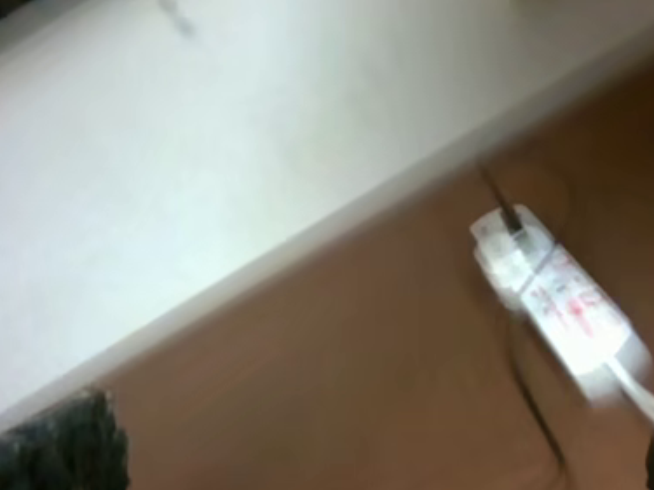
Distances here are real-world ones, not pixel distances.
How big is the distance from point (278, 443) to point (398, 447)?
0.137 metres

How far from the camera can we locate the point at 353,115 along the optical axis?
710 millimetres

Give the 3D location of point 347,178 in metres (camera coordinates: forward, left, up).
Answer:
(0.760, -0.030, 0.089)

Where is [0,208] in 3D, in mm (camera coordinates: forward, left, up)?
(683, 366, 43)

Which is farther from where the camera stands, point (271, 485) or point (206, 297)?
point (206, 297)

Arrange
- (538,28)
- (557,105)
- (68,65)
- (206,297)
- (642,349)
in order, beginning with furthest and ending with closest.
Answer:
(206,297) > (557,105) > (538,28) > (68,65) > (642,349)

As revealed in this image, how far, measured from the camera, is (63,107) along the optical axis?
0.634 meters

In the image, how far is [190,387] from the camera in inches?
28.26

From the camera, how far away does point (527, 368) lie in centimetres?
50.7

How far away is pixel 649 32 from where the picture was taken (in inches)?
28.74

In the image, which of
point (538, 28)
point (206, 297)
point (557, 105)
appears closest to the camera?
point (538, 28)

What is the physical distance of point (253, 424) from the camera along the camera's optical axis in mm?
628

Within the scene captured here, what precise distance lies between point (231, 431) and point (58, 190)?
1.107 feet

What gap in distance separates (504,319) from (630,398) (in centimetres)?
14.2

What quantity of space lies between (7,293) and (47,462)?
0.751 m

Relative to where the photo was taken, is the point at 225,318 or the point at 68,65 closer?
the point at 68,65

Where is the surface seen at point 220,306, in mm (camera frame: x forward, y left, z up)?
(803, 143, -83)

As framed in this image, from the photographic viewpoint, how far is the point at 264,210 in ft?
2.491

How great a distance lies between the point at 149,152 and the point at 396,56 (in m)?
0.315

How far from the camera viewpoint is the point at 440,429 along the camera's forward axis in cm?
51.2

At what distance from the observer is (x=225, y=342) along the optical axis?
0.746 metres

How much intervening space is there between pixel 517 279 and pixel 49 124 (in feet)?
1.701

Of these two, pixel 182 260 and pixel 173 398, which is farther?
pixel 182 260
